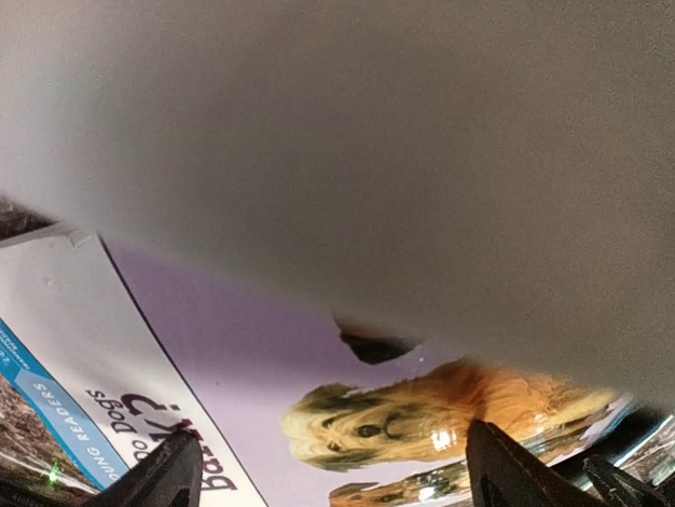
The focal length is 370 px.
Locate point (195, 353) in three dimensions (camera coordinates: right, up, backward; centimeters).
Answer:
(-3.2, -2.2, -7.7)

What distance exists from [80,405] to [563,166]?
137 mm

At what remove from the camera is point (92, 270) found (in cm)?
6.4

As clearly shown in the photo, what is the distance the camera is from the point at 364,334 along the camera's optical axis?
78mm

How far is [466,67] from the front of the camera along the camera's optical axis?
55 millimetres

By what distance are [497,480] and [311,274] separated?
74 mm

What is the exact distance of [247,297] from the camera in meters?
0.071

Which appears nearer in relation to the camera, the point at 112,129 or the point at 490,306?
the point at 112,129

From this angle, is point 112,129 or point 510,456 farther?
point 510,456

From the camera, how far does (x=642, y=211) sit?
69 mm

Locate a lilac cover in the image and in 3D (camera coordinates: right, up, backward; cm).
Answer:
(315,413), at (-0.6, -4.2, -9.1)

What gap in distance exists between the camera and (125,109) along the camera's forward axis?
51mm

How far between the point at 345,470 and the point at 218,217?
0.313 feet

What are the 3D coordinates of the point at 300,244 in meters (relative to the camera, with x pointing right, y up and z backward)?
(-0.007, 0.002, -0.066)

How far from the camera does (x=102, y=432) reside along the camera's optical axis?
91mm

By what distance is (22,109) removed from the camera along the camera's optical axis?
0.047 m

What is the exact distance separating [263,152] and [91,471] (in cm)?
14.3
